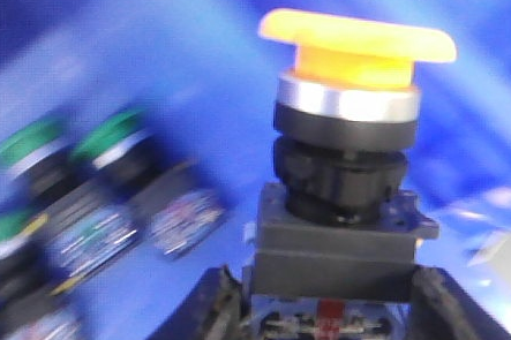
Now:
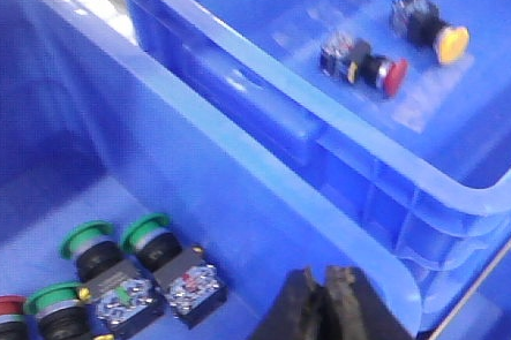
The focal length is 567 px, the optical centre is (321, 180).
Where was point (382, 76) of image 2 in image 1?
out of view
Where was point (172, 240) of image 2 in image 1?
[153, 149]
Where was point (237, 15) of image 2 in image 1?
out of view
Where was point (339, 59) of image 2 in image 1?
out of view
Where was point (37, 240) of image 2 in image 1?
out of view
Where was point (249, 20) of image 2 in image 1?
out of view
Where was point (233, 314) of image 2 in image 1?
[234, 241]
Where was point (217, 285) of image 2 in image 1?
[216, 217]
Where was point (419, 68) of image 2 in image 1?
out of view
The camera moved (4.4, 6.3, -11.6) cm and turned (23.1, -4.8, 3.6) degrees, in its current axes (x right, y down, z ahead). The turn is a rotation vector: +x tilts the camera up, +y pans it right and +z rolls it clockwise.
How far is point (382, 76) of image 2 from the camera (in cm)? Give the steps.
Match in image 1: out of view, so can't triangulate
Depth ≈ 52.1 cm
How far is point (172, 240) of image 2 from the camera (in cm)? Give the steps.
Match in image 1: (153, 149)
Lens distortion: small
Without the rotation = (153, 149) rotated by (-23.1, 4.8, -3.6) degrees = (201, 394)
Disparity in y = 394 - 240 = 154 px
Pixels from centre = 394 - 180 = 214 px
Depth = (focal length × move down - pixels from centre × move ahead) / disparity = (567 × 6.3 - 214 × (-11.6)) / 154 = (3572.1 - (-2482.4)) / 154 = 6054.5 / 154 = 39.3 cm
